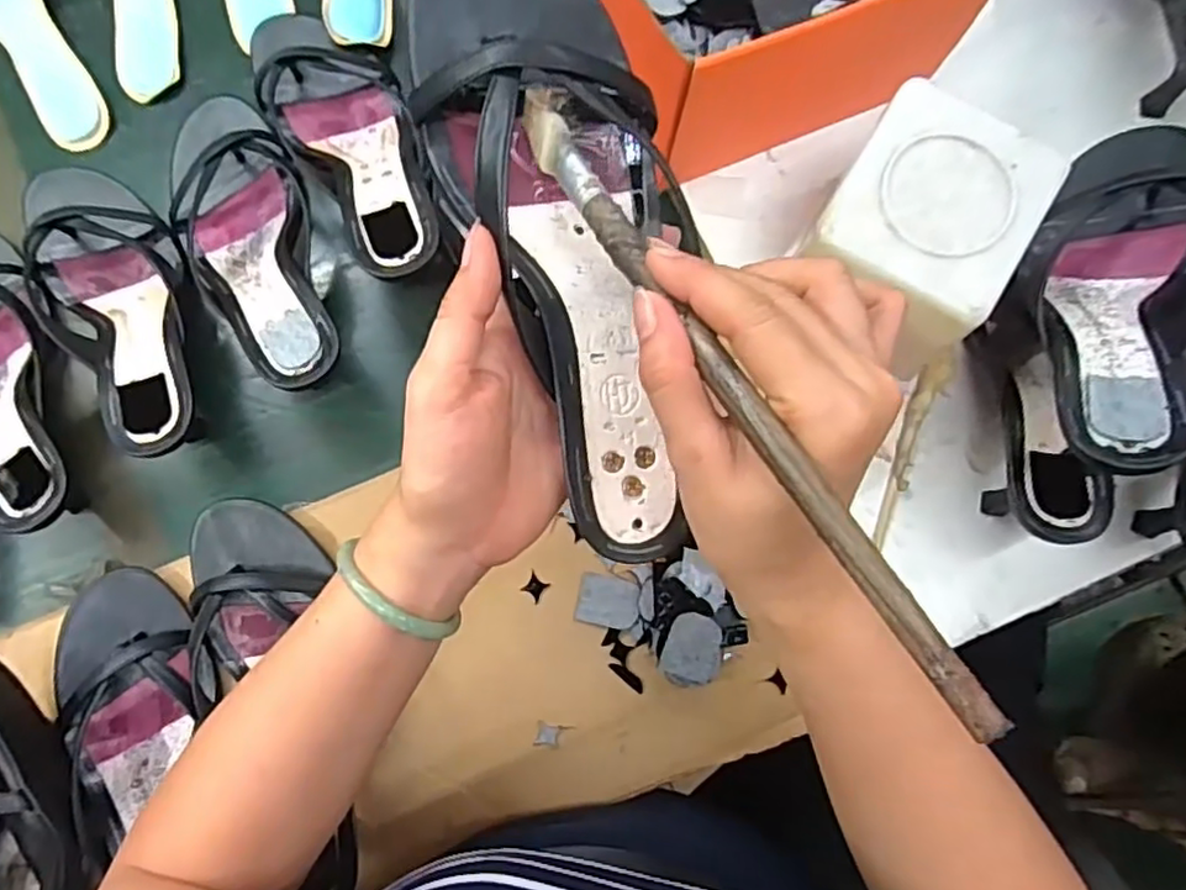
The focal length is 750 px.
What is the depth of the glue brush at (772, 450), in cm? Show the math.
Edges: (528, 103), (991, 744)
Real span across the view ≈ 26.0 cm
Apparent span = √((991 − 528)² + (744 − 103)²) = 791 px
Depth = focal length × real span ÷ apparent span = 750 × 26.0 ÷ 791 = 24.7 cm
